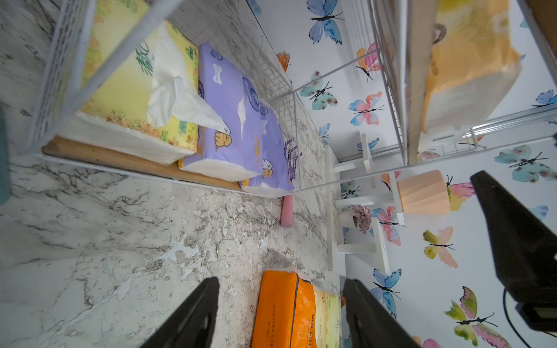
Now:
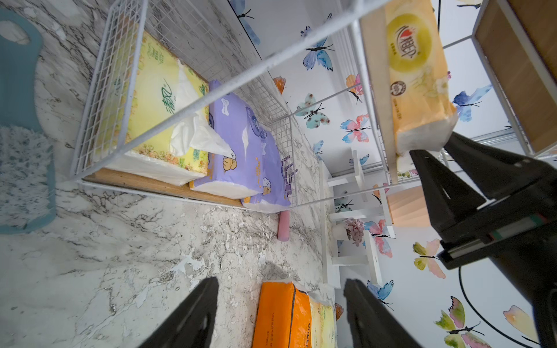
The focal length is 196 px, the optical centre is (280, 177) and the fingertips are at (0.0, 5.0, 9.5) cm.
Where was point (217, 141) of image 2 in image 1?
[207, 112]
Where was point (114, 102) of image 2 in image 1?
[72, 55]
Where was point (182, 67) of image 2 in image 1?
[164, 22]
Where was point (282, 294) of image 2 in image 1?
[285, 283]
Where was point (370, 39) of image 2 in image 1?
out of view
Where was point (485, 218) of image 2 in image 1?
out of view
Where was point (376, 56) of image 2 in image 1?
out of view
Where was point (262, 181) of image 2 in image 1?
[262, 162]
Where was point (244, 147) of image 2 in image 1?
[240, 122]
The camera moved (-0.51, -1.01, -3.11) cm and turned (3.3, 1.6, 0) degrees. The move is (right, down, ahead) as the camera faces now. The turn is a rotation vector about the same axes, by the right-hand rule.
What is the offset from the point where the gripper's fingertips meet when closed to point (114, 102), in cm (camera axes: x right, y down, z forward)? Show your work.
Match in image 1: (72, 55)
Lens distortion: small
Without the rotation = (72, 55) rotated by (-3.3, -1.6, 0) degrees = (67, 67)
Shift in x = 67 - 114 = -47 px
Pixels from centre = 67 - 280 = -213 px
Depth = (focal length * move right - pixels from centre * move ahead) / shift = (196 * (-0.51) - (-213) * (-3.11)) / (-47) = (-99.96 - 662.43) / (-47) = -762.39 / (-47) = 16.2 cm
Right of the camera ~ -13.8 cm
Down from the camera ~ -5.8 cm
From the fingertips = (right, down, depth) - fingertips = (-13.8, -5.8, 16.2) - (0.0, 5.0, 9.5) = (-13.8, -10.8, 6.7) cm
Between the fingers? no
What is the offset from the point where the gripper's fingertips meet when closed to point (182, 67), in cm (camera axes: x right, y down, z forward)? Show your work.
Match in image 1: (164, 22)
Lens distortion: small
Without the rotation = (164, 22) rotated by (-3.3, -1.6, 0) degrees = (162, 37)
Shift in y = 37 - 67 = -30 px
Pixels from centre = 37 - 177 = -140 px
Depth = (focal length * move down - pixels from centre * move ahead) / shift = (196 * (-1.01) - (-140) * (-3.11)) / (-30) = (-197.96 - 435.4) / (-30) = -633.36 / (-30) = 21.1 cm
Right of the camera ~ -10.6 cm
Down from the camera ~ -11.1 cm
From the fingertips = (right, down, depth) - fingertips = (-10.6, -11.1, 21.1) - (0.0, 5.0, 9.5) = (-10.6, -16.1, 11.6) cm
Between the fingers? no
